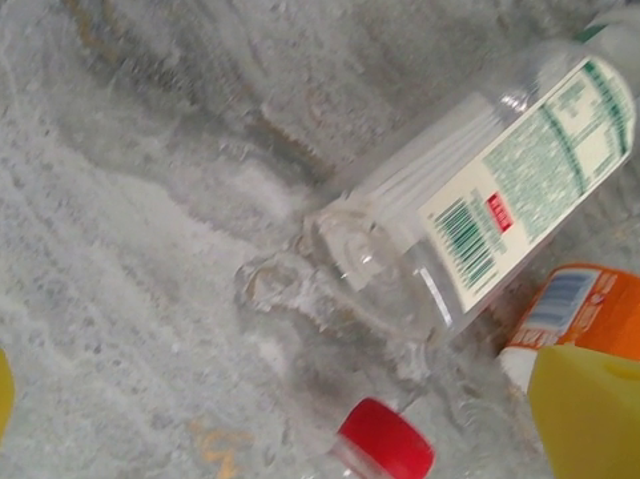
- Quick check: width of the red cap (meters)? Just the number.
= 0.017
- Could you figure out which of the green-labelled bottle located at [495, 193] and the orange bottle located at [602, 305] is farther away?
= orange bottle
- The red cap is how far from the camera (meters)? Just the number.
= 0.175
